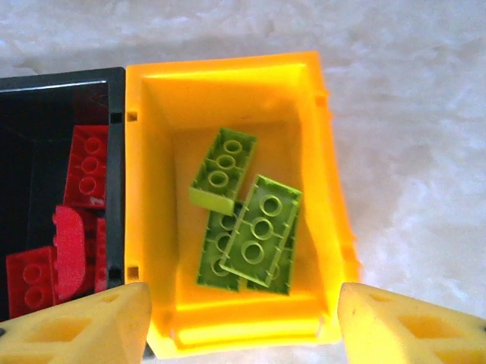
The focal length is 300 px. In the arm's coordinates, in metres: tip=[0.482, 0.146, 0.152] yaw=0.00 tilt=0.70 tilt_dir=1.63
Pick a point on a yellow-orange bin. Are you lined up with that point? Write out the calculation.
Yellow-orange bin: at (149, 189)
Where the gripper would land if lowered vertically: (250, 279)
Gap right in the picture ≈ -0.059 m
Gap up in the picture ≈ 0.052 m
Picture right, in the arm's axes = (cos(yaw), sin(yaw)) = (cos(0.00), sin(0.00)) = (1.000, 0.000)
Picture up, in the arm's axes = (-sin(yaw), cos(yaw)) = (0.000, 1.000)
Move = gap right × picture right + gap up × picture up = -0.059 × (1.000, 0.000) + 0.052 × (0.000, 1.000) = (-0.059, 0.052) m
Target = tip + move = (0.482, 0.146) + (-0.059, 0.052) = (0.423, 0.198) m
Distance to move = √((-0.059)² + 0.052²) = 0.079 m
Lined up (within 0.02 m)? 0.079 ≥ 0.02, so no
